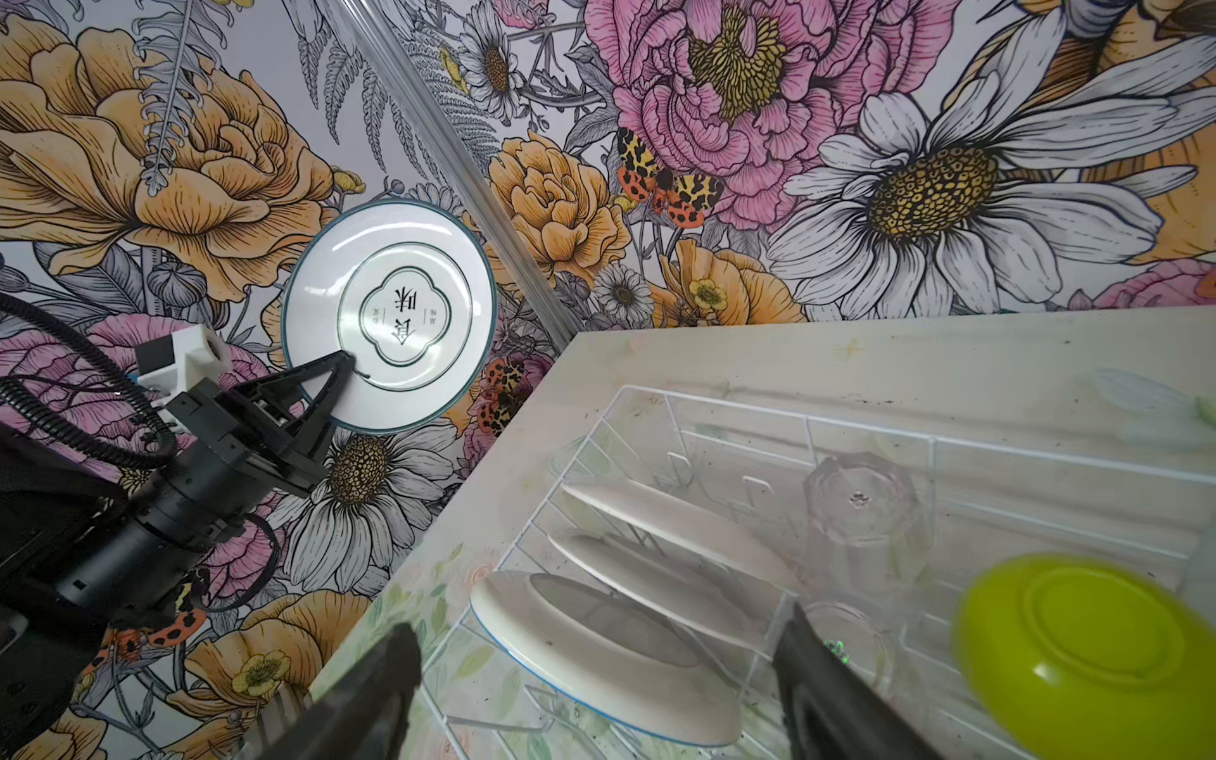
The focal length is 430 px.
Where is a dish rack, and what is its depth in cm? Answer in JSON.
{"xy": [728, 455], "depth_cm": 49.5}
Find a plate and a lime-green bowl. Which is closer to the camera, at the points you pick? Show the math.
Plate: at (390, 286), depth ≈ 35.2 cm
Lime-green bowl: at (1087, 655), depth ≈ 20.7 cm
Comparison: 20.7 < 35.2
Answer: lime-green bowl
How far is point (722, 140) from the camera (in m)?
0.493
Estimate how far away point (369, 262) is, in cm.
35.4
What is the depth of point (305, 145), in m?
0.599
